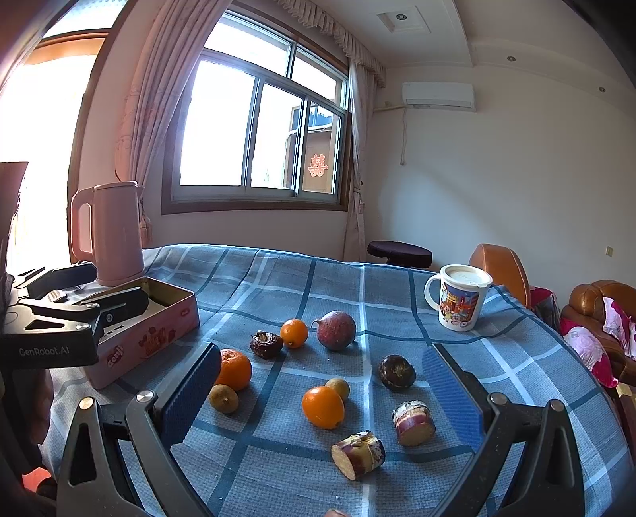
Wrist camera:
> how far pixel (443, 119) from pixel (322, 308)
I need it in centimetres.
Around 256.3cm, point to point.
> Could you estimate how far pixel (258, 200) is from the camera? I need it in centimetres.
Its depth is about 158.0cm.
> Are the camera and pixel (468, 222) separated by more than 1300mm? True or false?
true
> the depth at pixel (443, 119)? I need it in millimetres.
I'd say 1915mm.
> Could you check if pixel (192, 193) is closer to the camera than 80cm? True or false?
false
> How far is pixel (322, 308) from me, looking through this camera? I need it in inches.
About 16.6in.
